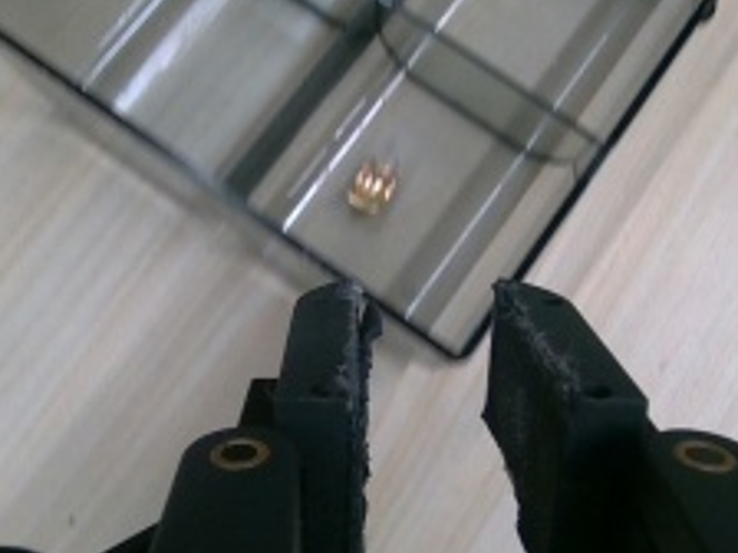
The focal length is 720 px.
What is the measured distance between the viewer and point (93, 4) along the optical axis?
0.615 feet

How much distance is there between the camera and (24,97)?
18.3 centimetres

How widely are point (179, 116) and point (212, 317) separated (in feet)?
0.17

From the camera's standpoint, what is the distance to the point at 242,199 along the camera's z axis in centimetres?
18.0

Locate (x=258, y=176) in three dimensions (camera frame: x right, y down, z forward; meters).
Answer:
(-0.028, -0.025, 0.181)

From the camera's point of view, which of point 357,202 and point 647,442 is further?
point 357,202

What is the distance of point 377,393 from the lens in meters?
0.17

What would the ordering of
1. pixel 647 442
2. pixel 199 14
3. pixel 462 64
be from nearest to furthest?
pixel 647 442, pixel 462 64, pixel 199 14

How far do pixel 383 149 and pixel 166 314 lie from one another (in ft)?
0.22

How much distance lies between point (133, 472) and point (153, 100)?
0.09m

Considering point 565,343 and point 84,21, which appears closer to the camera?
point 565,343

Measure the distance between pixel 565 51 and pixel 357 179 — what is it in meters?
0.07

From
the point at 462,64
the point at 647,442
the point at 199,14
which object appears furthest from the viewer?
the point at 199,14

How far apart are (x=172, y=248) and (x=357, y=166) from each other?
1.99 inches

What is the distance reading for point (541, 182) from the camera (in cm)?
18.3

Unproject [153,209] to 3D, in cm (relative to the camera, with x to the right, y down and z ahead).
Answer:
(-5.4, -1.7, 17.9)

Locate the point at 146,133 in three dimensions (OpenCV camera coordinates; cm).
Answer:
(-5.6, -3.6, 18.0)

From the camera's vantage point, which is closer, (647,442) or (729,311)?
(647,442)

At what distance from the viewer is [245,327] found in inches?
6.85

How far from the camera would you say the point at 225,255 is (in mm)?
177

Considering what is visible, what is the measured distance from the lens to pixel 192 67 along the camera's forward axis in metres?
0.19

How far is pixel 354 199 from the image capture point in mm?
180
